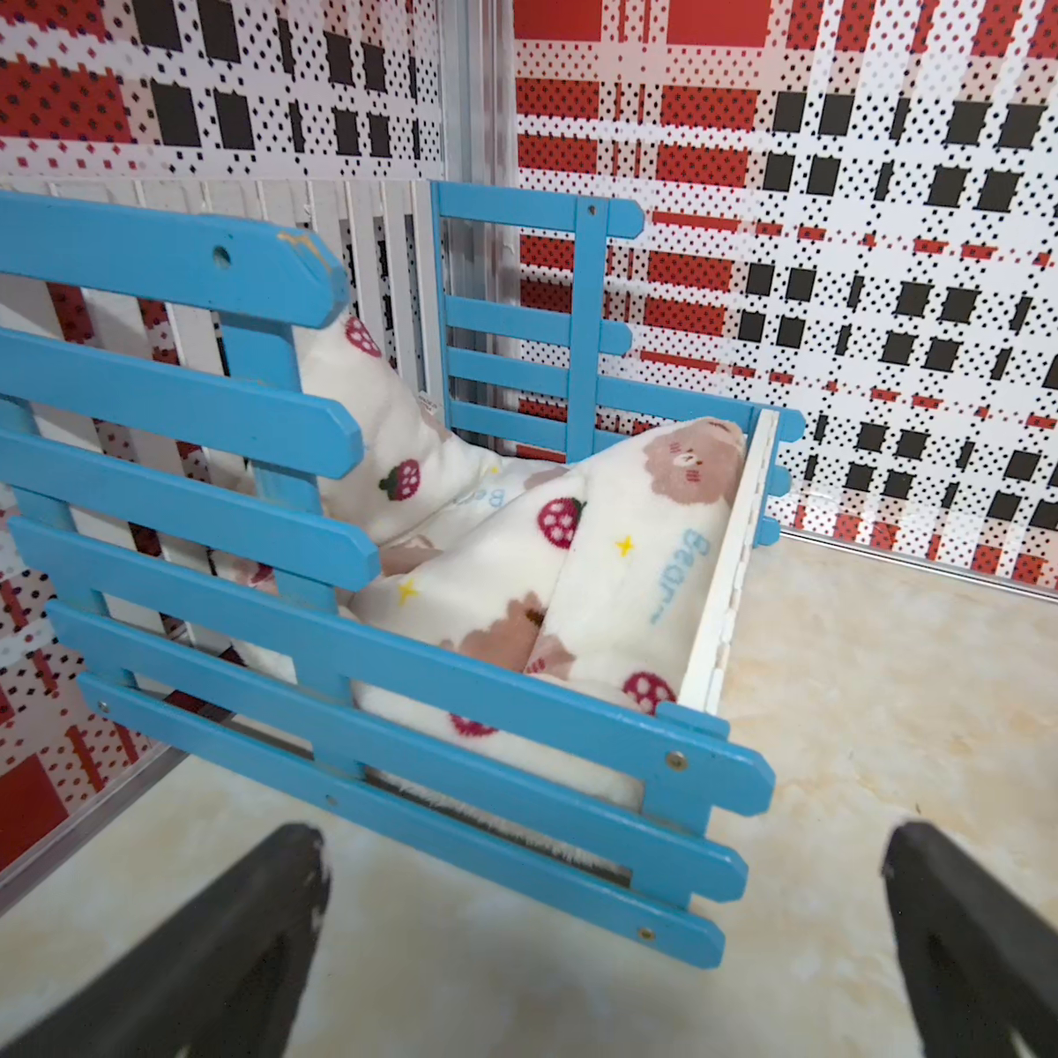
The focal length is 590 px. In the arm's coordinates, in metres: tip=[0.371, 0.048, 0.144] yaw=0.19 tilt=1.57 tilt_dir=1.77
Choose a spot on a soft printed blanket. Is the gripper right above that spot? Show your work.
Soft printed blanket: pixel (614, 567)
Where the gripper would land: below the picture
Error right in the picture ≈ 0.013 m
Error up in the picture ≈ 0.194 m
Picture right, in the arm's axes = (cos(yaw), sin(yaw)) = (cos(0.19), sin(0.19)) = (0.982, 0.189)
Picture up, in the arm's axes = (-sin(yaw), cos(yaw)) = (-0.189, 0.982)
Move = error right · picture right + error up · picture up = 0.013 · (0.982, 0.189) + 0.194 · (-0.189, 0.982) = (-0.024, 0.193) m
New position = tip + move = (0.371, 0.048) + (-0.024, 0.193) = (0.347, 0.241) m
Distance to move = √((-0.024)² + 0.193²) = 0.194 m
Lined up (within 0.02 m)? 0.194 ≥ 0.02, so no
